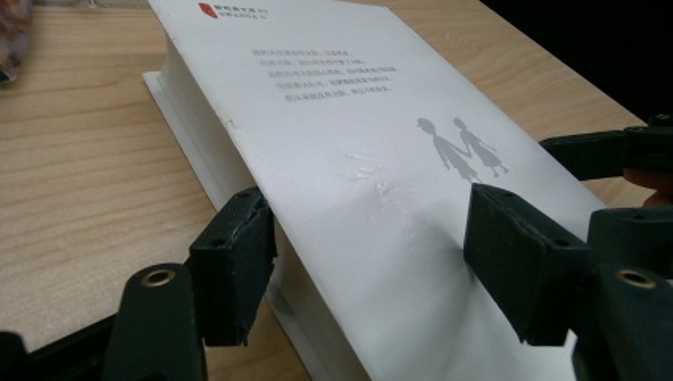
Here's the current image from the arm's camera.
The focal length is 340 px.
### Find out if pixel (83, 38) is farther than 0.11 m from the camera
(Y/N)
Y

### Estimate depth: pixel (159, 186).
Maybe 0.128 m.

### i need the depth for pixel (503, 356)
It's 0.084 m away.

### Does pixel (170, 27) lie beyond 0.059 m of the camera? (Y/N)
Y

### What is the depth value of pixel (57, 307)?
Around 0.095 m.

